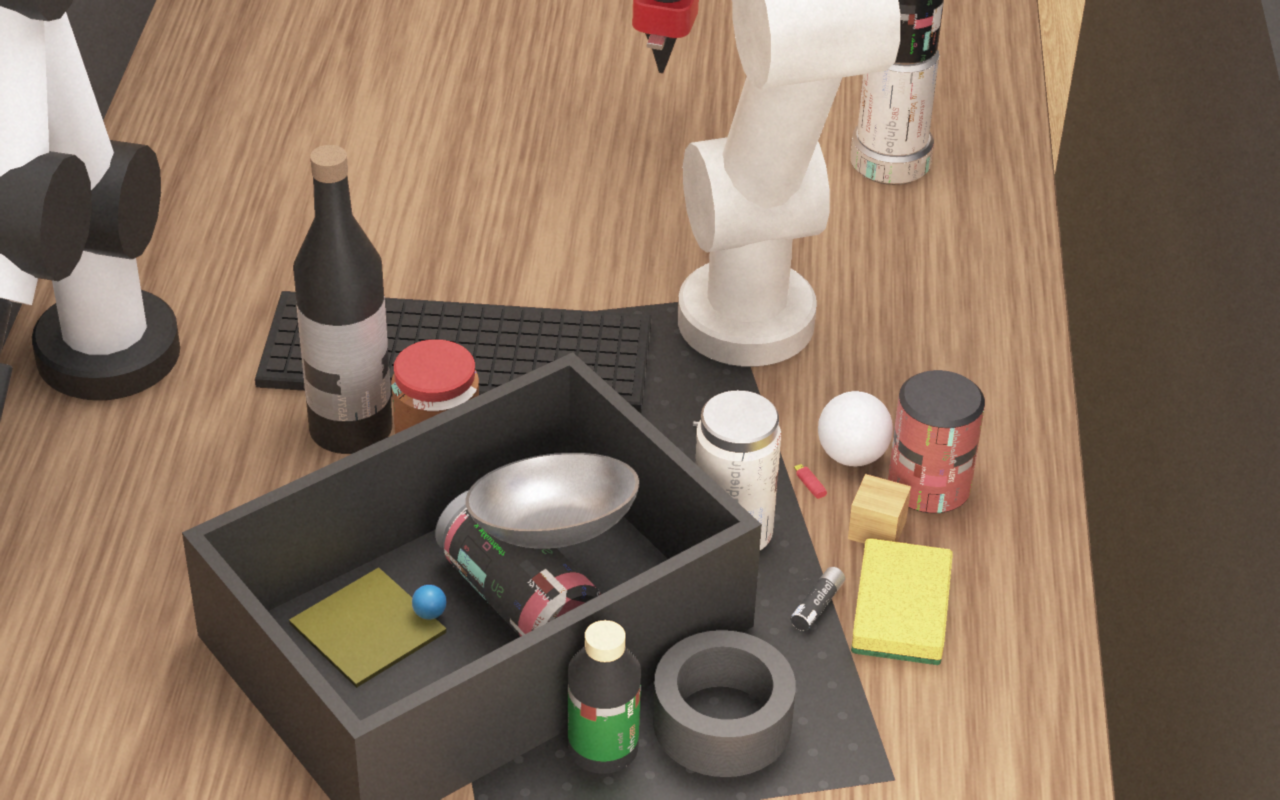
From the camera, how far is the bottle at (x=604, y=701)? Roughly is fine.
1.7 meters
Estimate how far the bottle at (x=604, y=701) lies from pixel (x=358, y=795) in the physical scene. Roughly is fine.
0.2 meters
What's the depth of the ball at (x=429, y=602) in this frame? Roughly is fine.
1.9 meters
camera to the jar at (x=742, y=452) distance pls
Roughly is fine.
1.9 meters
